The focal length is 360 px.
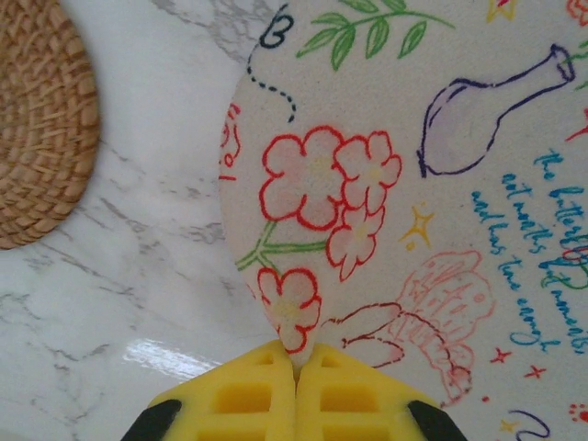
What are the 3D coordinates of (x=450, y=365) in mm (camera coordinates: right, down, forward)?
(53, 48, 122)

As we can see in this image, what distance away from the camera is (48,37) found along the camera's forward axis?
12.1 centimetres

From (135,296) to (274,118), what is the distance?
97 mm

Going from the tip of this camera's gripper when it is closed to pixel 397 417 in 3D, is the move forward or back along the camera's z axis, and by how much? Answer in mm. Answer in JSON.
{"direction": "back", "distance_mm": 35}

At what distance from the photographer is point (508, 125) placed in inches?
3.90

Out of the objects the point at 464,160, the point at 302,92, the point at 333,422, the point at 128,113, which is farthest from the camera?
the point at 128,113

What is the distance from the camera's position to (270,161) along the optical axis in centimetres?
8.0

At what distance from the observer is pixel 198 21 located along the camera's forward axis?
116mm

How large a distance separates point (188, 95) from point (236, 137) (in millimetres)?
49

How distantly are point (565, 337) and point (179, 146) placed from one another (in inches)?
5.61

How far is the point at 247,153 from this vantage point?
8.2cm

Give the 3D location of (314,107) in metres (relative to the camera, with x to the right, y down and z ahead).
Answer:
(0.005, -0.026, 0.079)

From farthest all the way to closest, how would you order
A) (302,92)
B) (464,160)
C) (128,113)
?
(128,113), (464,160), (302,92)

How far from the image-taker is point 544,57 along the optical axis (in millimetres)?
93

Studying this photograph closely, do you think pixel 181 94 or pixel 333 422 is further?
pixel 181 94

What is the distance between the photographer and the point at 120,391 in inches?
5.86

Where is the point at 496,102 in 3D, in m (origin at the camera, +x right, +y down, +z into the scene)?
(0.055, -0.033, 0.096)

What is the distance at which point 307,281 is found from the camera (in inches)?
3.15

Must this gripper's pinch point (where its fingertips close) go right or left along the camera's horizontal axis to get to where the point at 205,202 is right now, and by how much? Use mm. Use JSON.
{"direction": "left", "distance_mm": 32}

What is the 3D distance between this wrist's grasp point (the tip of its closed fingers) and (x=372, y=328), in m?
0.036

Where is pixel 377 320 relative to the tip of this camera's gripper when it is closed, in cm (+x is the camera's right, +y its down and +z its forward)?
(2.7, -0.4, 2.5)

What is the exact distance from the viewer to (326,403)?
0.230 ft

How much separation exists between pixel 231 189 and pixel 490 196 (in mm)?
76

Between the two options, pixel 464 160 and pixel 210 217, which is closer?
pixel 464 160

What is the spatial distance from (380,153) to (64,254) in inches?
4.98

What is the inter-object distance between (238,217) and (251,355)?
1.26 inches
